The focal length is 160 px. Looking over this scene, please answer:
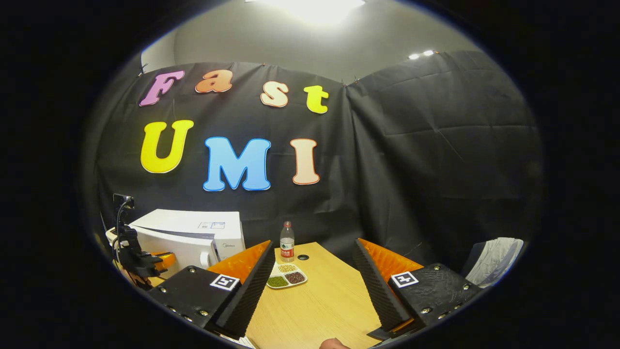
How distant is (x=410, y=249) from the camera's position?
71.1 centimetres

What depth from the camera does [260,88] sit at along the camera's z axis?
773 mm

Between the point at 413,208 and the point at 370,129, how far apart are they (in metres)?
0.634

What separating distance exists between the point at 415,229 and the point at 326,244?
1.837 feet

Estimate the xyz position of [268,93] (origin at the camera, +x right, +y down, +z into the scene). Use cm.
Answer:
(-26.9, -58.3, 79.5)

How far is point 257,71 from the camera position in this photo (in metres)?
0.761

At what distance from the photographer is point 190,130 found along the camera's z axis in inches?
22.70

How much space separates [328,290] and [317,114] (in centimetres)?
107.4

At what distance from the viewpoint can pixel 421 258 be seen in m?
0.651

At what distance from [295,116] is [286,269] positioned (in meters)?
0.913

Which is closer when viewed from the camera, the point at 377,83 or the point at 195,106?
the point at 195,106

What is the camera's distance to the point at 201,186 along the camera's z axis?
609 mm

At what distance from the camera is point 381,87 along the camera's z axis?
82.8 centimetres

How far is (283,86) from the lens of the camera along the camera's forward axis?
33.24 inches

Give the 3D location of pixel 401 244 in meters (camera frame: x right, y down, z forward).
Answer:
(0.549, 0.466, 0.757)

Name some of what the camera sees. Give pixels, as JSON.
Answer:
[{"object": "table", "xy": [329, 295]}]

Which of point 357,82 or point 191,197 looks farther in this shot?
point 357,82
